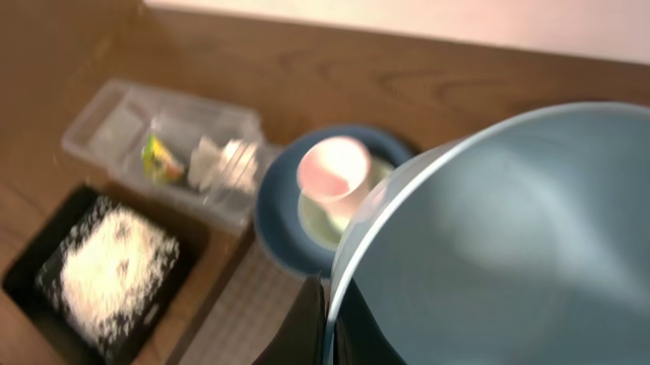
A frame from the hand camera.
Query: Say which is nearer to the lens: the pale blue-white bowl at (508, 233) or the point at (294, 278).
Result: The pale blue-white bowl at (508, 233).
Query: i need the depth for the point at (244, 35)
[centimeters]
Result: About 67.4 centimeters.
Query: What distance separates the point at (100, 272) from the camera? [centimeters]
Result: About 49.1 centimeters.
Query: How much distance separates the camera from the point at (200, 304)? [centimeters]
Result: About 41.5 centimeters.
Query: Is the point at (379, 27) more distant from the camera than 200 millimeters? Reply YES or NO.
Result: YES.
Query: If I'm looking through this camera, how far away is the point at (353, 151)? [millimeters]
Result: About 358 millimeters.
